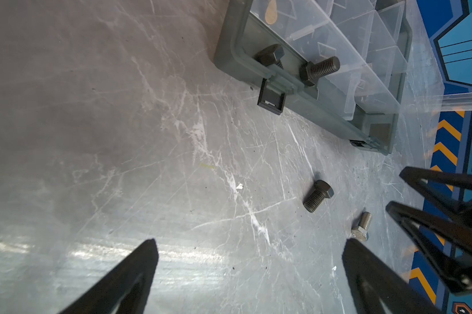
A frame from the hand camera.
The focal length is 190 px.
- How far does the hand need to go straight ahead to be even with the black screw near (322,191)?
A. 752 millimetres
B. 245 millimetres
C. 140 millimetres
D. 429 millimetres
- C
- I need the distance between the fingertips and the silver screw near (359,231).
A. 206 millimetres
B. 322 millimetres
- B
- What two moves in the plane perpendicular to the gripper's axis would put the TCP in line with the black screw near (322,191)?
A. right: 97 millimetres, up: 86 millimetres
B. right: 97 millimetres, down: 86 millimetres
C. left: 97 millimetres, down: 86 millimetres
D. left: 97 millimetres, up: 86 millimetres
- B
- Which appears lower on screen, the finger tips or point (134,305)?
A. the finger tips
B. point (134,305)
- B
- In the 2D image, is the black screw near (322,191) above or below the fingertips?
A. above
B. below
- A
